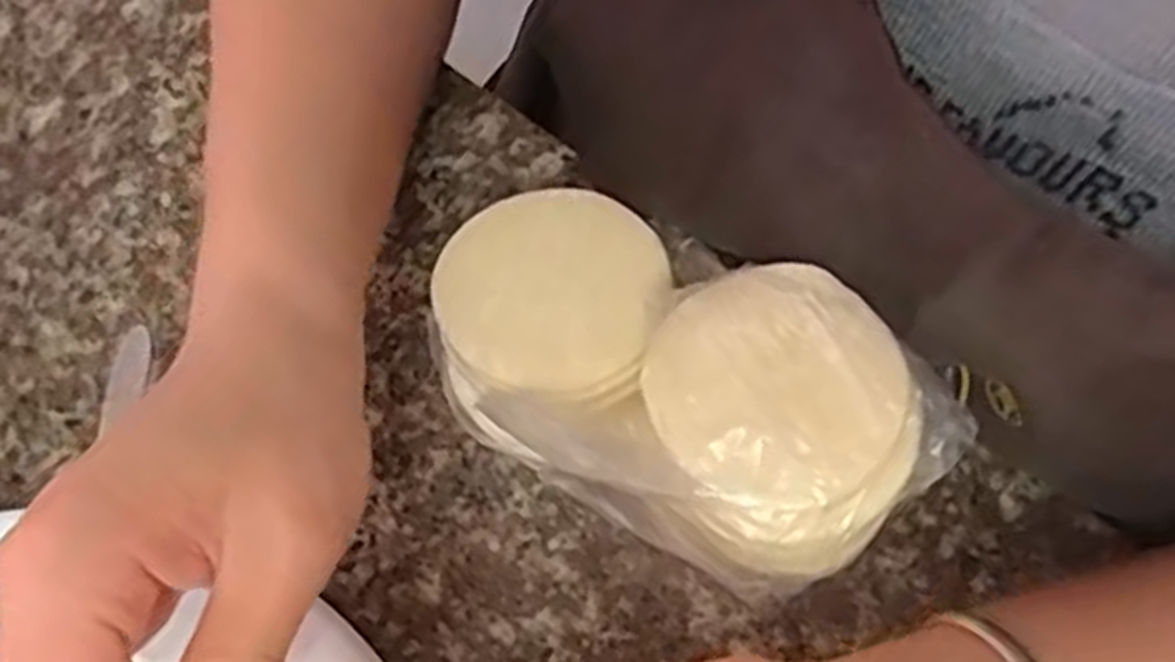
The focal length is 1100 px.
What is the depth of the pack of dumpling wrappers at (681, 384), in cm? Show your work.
Edge pixels: (468, 219), (924, 490)
Physical size ≈ 14.9 cm
Apparent size = sqrt((924 - 468)^2 + (490 - 219)^2) = 530 px
Distance from the camera = focal length * physical size / apparent size = 1100 * 14.9 / 530 = 30.9 cm
